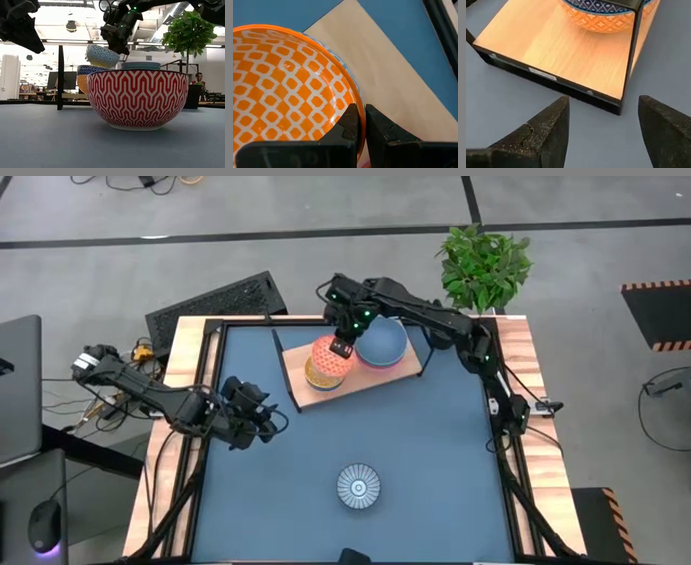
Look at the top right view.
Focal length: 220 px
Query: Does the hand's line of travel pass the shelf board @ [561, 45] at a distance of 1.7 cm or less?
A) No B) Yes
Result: A)
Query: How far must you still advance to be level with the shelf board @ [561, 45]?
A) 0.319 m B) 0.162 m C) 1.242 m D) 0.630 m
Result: B)
